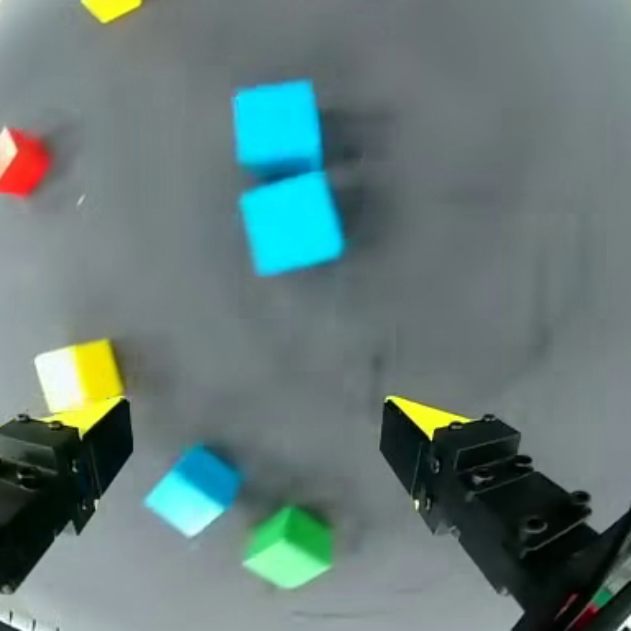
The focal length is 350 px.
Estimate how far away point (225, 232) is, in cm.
15.6
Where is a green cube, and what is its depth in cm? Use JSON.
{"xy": [293, 548], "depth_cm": 12.1}
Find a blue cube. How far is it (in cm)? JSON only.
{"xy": [293, 225], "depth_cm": 12.2}
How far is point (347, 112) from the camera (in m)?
0.145
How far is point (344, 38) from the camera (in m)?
0.144
